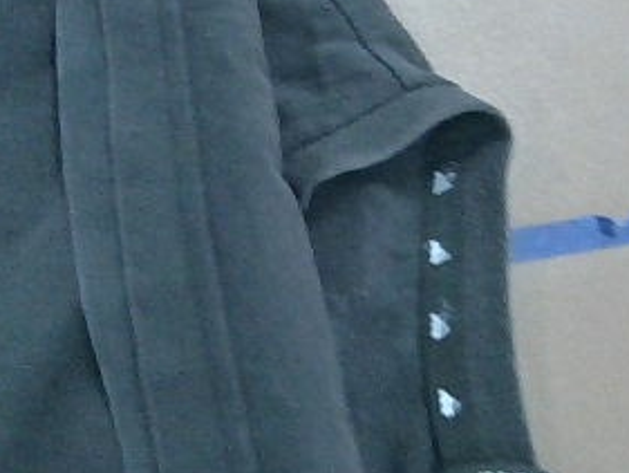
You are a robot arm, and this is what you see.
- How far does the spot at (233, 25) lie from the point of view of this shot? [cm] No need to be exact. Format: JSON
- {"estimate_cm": 28}
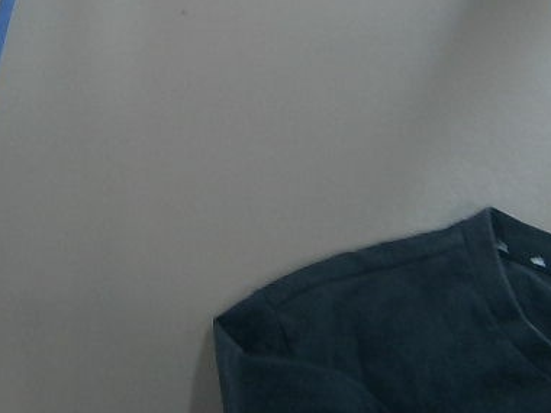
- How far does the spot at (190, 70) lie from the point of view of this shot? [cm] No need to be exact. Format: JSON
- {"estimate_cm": 43}
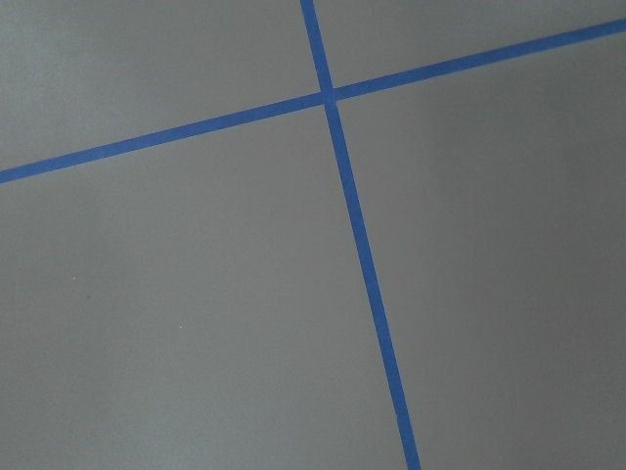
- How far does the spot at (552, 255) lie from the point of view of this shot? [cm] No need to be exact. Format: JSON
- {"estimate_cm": 35}
